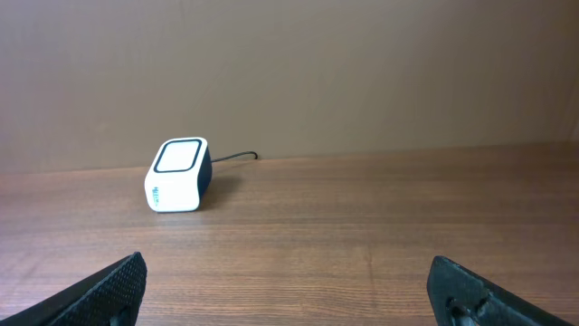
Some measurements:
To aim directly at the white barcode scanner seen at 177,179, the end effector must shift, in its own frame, down.
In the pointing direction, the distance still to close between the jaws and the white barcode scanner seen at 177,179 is 0.34 metres.
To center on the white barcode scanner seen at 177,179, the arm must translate left.
